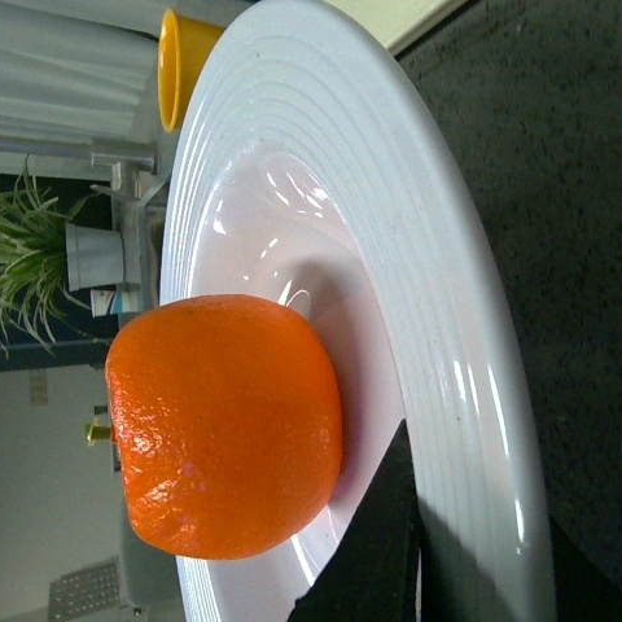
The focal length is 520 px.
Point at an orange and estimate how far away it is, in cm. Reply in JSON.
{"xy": [222, 381], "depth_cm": 13.0}
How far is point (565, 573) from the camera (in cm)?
6.4
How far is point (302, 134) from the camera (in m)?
0.11
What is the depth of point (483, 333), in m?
0.06
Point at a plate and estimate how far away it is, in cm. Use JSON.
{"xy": [263, 197], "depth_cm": 16.2}
